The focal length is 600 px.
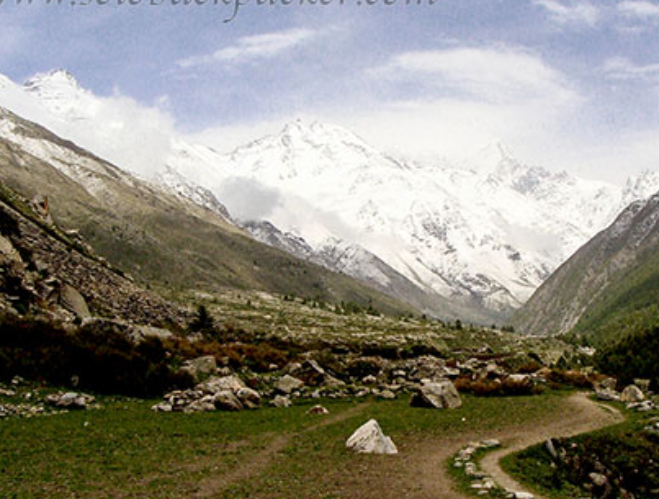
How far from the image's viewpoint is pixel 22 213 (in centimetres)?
7121

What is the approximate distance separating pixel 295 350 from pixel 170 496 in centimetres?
4899

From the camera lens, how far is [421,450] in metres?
25.6

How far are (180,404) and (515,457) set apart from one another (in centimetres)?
1842

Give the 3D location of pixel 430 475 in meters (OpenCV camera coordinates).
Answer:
(3.66, 8.18, 21.13)

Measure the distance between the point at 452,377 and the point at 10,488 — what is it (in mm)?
41583

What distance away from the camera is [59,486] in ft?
56.1

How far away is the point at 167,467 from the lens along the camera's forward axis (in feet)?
67.4

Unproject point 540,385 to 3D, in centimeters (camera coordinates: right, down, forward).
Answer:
(1711, 1100, 4702)

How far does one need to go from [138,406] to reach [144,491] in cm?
1632

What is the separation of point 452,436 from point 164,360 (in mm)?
21173

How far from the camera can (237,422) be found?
3034 cm

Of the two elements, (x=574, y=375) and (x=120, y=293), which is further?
(x=120, y=293)

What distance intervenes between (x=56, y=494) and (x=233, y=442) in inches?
398

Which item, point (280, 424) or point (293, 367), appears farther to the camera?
point (293, 367)

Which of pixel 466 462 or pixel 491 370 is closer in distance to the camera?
pixel 466 462

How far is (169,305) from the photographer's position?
3007 inches

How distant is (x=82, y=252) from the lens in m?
75.4

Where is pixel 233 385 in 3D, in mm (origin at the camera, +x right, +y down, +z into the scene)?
(-5803, 8282, 36956)

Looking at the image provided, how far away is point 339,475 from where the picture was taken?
20.8m

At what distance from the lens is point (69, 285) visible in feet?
189

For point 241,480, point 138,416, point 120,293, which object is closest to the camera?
point 241,480

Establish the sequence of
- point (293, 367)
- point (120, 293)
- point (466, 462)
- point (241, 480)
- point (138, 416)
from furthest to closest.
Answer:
point (120, 293) > point (293, 367) > point (138, 416) > point (466, 462) > point (241, 480)
